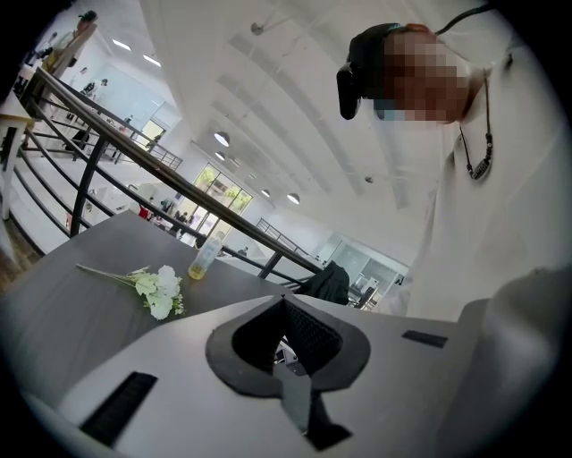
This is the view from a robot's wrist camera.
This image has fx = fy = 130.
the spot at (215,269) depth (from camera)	62.3 cm
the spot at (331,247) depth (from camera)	537.5 cm
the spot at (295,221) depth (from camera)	637.0 cm
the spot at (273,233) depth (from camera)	670.5 cm
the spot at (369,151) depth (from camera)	259.7 cm
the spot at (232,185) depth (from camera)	674.1 cm
